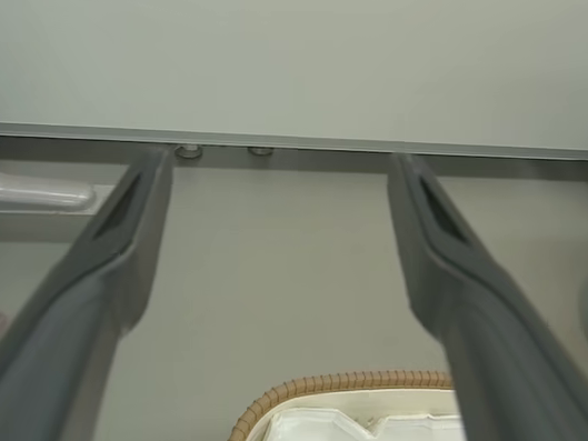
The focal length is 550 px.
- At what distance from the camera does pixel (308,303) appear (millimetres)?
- 651 mm
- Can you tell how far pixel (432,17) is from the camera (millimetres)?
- 620 mm
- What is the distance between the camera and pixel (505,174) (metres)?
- 0.876 m
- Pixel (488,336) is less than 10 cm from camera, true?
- Yes
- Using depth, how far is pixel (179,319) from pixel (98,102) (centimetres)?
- 27.9 cm
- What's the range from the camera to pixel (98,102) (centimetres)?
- 64.3 cm
